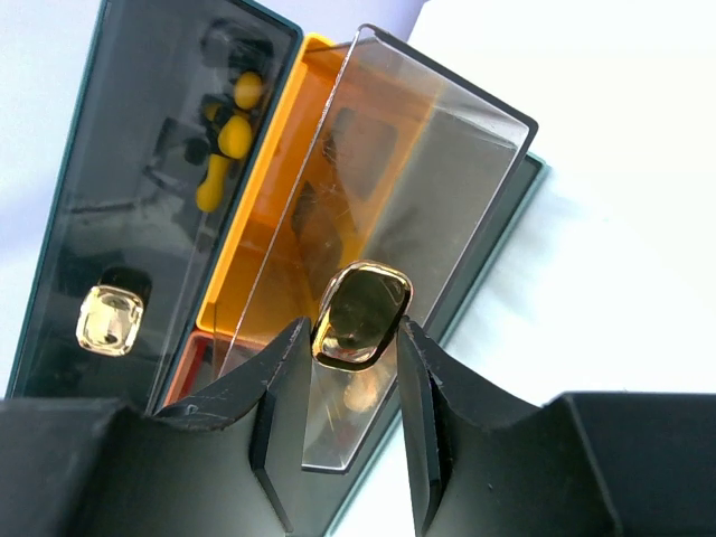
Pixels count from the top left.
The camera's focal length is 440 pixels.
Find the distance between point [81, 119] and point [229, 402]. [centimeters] ~18.0 cm.
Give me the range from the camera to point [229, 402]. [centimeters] ~7.9 cm.
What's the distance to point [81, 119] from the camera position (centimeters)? ~19.7 cm.
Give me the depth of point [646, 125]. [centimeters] ~20.7 cm.
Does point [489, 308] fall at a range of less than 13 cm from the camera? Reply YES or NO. NO.
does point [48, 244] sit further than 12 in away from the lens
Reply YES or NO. NO.
